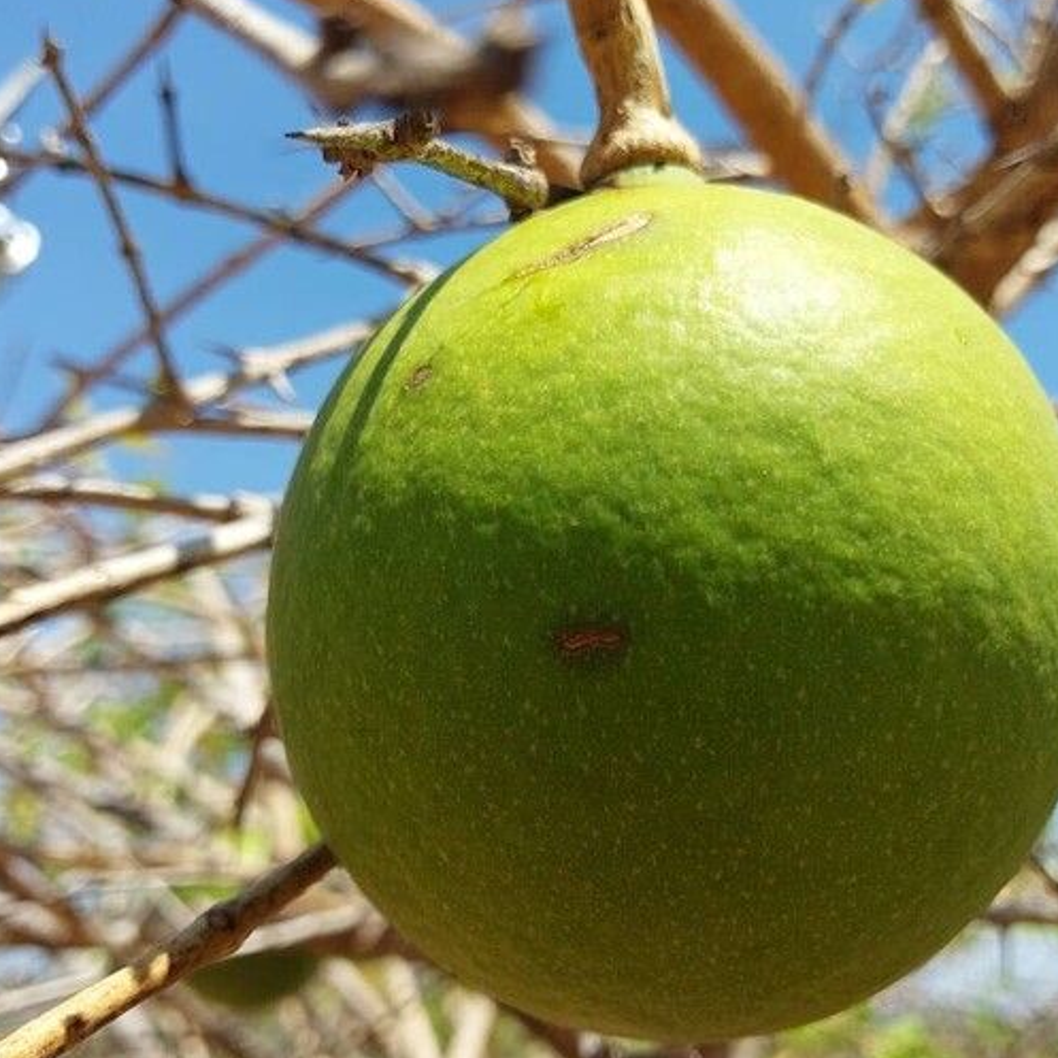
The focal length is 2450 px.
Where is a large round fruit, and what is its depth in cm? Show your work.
Location: (684, 612)
Endpoints: (588, 1027), (780, 196)
Apparent span = √((780 - 588)² + (1027 - 196)²) = 853 px
Physical span ≈ 9.3 cm
Distance = focal length × physical span / apparent span = 2450 × 9.3 / 853 = 26.7 cm
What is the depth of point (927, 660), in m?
0.264
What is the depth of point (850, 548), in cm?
26.3
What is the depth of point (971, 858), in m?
0.274
